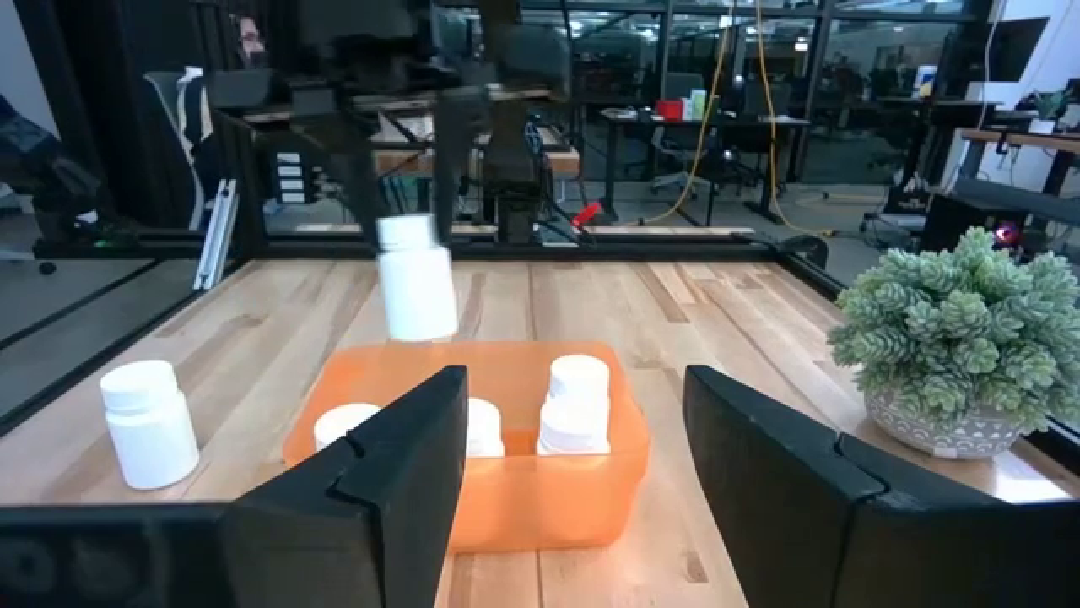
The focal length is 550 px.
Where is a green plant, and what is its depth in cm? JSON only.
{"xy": [957, 335], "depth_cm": 32.4}
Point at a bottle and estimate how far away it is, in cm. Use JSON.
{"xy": [414, 259], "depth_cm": 29.7}
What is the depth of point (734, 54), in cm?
367.1
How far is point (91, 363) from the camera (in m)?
0.480
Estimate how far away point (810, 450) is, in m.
0.068
